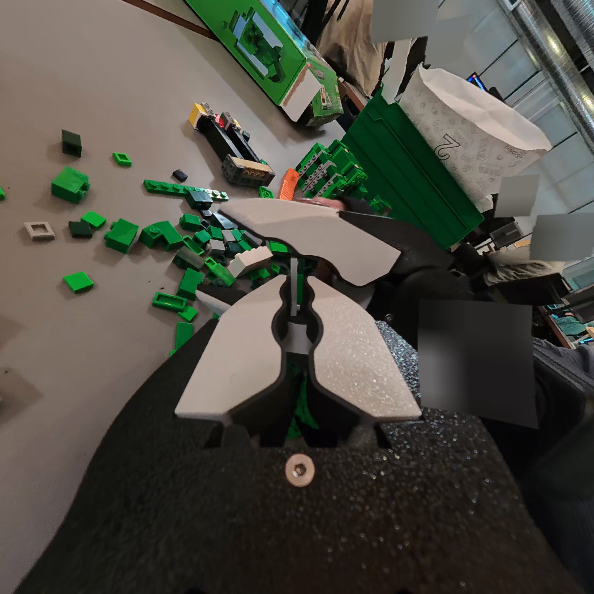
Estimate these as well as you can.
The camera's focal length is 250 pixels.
Tell me how far into the scene pixel <169, 238> sits, measured from the camera. Use inches. A rough figure will do. Digits only.
6
Tell me how far into the scene pixel <247, 272> sits, measured from the camera. Use inches. A rough figure will do. Digits only.
7
Tell me how far into the scene pixel <321, 438> sits, measured from the camera. Use inches. A rough figure will do. Digits only.
6
Tell me how far into the scene pixel <58, 520> sits, measured from the camera. Use inches. A rough figure will do. Digits only.
3
Tell me how far into the scene pixel <110, 446> sits, measured from the camera. Use inches. A rough figure will do. Digits only.
2
Tell me how far into the scene pixel <558, 398> sits, measured from the camera. Use inches. A rough figure will do. Digits only.
3
